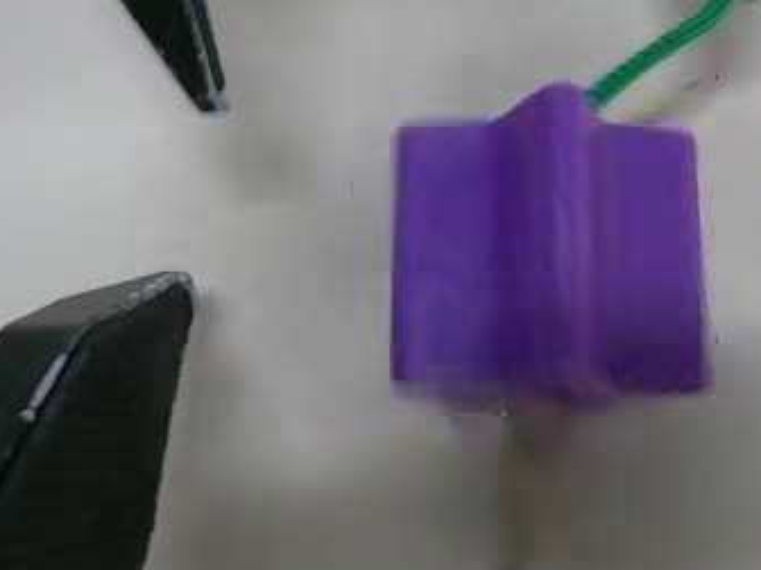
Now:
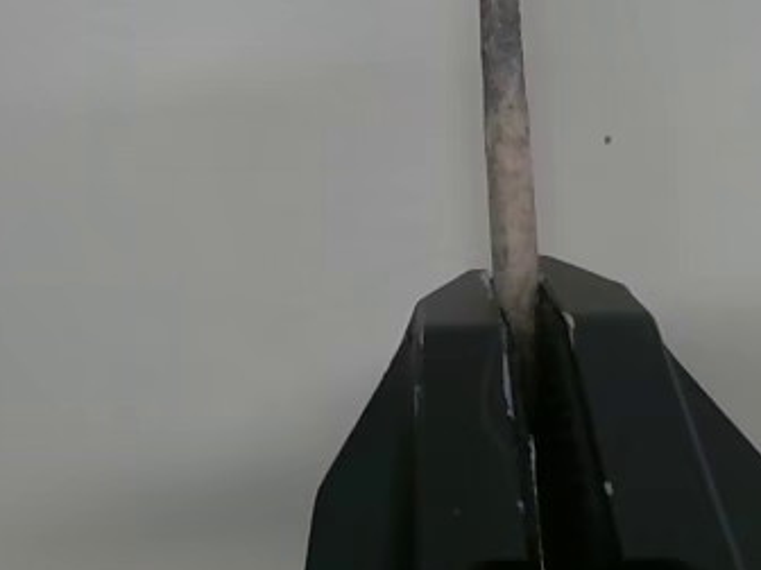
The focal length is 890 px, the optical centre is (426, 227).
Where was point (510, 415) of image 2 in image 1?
on the gripper
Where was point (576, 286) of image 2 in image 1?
on the gripper
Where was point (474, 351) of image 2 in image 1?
on the gripper
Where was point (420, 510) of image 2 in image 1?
on the gripper
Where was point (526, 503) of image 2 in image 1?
on the gripper
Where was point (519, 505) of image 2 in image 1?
on the gripper
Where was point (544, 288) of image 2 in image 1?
on the gripper
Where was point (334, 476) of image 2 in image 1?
on the gripper
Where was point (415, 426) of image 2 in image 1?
on the gripper
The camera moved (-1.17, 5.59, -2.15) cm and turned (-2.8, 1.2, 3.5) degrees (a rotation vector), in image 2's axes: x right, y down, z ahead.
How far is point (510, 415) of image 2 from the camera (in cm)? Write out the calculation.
Match in image 1: it moves with the camera, so can't triangulate
Estimated depth ≈ 6.8 cm
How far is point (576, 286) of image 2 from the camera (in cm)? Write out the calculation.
Match in image 1: it moves with the camera, so can't triangulate
Estimated depth ≈ 8.3 cm
